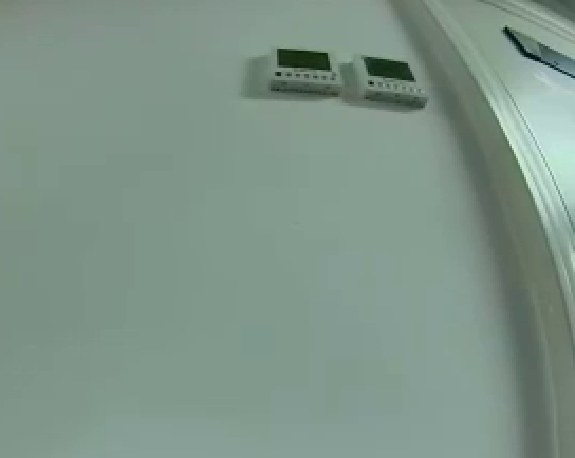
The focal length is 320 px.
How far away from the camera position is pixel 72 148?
32.5 centimetres

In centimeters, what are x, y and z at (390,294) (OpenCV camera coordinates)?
(8.8, 5.3, 26.2)

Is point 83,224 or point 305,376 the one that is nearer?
point 305,376

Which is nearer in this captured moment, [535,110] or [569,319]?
[569,319]

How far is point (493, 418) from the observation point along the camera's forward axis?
0.21 metres

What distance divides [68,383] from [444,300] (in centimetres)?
32.5

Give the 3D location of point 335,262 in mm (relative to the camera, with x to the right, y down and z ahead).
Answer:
(41, 28, 272)

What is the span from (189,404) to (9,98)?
1.654 ft

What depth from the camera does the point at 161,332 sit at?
0.740 ft

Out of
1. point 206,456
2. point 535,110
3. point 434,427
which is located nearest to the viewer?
point 206,456

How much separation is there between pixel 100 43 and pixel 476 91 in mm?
562

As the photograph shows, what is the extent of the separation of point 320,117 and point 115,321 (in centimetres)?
30.2

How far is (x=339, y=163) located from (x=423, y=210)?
9.7 cm

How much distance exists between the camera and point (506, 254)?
0.998 feet

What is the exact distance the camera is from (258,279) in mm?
256

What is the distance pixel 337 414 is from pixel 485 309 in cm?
17.3

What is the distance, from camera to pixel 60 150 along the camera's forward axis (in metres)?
0.32

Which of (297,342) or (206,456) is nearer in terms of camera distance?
(206,456)

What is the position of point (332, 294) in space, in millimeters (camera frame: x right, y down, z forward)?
(37, 52, 256)

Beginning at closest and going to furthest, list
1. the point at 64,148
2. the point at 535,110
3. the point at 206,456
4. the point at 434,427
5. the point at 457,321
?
the point at 206,456 → the point at 434,427 → the point at 457,321 → the point at 64,148 → the point at 535,110

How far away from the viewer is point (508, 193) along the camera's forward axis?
0.35 m

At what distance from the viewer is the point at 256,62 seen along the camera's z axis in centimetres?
42.7

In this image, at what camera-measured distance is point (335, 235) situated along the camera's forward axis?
28.7cm
